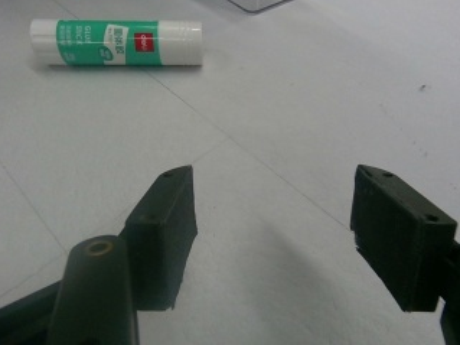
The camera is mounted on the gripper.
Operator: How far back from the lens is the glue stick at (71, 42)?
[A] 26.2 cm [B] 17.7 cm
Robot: B
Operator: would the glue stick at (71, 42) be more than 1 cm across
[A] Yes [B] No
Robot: A
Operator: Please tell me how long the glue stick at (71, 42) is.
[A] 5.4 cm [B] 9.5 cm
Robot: B
